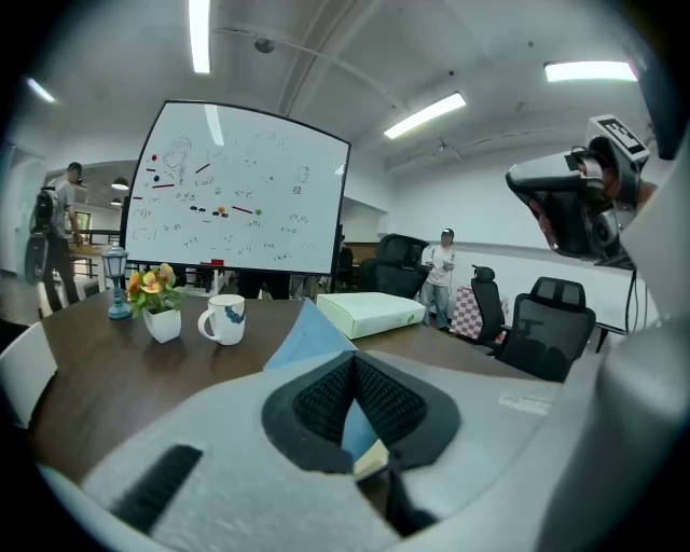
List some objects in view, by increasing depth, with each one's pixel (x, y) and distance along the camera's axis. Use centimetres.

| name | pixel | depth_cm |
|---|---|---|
| white mug | [226, 313] | 26.3 |
| black office chair | [396, 268] | 88.4 |
| black office chair | [484, 288] | 128.0 |
| white chair | [219, 280] | 261.9 |
| black office chair | [345, 257] | 381.9 |

